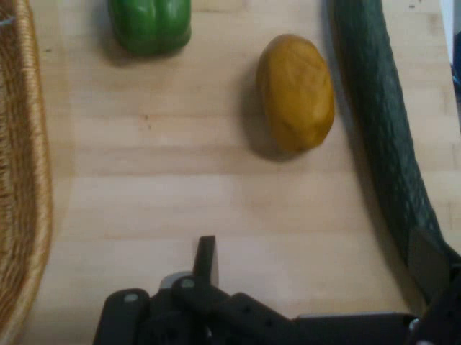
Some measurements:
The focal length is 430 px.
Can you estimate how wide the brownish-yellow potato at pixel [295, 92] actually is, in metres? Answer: 0.053 metres.
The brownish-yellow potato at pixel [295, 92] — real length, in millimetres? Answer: 92 millimetres.
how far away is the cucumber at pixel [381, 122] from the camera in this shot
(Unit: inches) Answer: 13.3 inches.
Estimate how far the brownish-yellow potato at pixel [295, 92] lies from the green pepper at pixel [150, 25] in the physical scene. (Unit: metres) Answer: 0.118 metres.
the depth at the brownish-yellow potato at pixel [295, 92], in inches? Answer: 12.3 inches.
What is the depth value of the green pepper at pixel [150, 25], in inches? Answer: 12.7 inches.
